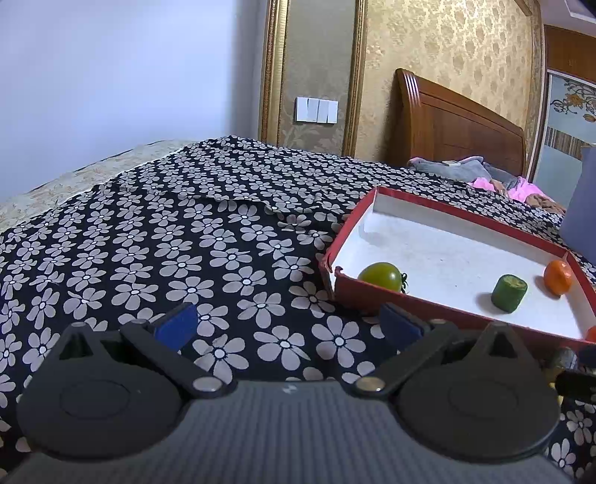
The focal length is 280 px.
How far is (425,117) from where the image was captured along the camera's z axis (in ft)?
3.571

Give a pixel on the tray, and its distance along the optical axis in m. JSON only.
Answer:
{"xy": [354, 238], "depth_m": 0.271}

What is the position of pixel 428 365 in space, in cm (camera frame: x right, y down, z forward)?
(4.0, 3.7, 6.6)

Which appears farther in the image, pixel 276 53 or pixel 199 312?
pixel 276 53

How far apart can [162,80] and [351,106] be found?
27.58 inches

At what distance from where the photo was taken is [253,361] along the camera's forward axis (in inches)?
5.80

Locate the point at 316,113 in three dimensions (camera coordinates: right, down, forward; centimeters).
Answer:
(9.9, -45.0, 93.7)

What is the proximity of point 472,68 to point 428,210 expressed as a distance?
1.667m

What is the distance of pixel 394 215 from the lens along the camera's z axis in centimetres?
33.6

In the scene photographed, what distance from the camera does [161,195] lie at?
35.4cm

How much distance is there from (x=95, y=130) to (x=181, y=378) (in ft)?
2.985

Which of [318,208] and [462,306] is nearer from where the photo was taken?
[462,306]

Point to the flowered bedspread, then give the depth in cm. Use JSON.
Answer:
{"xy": [186, 231], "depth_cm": 28.5}

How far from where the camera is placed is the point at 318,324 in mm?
185

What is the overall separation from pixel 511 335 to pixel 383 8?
53.01 inches

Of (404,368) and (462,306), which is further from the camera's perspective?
(462,306)

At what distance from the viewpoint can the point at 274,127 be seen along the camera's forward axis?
0.894m

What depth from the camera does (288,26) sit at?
0.748 m

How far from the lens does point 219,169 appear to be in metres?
0.489

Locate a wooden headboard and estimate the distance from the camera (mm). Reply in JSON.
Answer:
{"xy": [458, 123], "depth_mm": 1216}
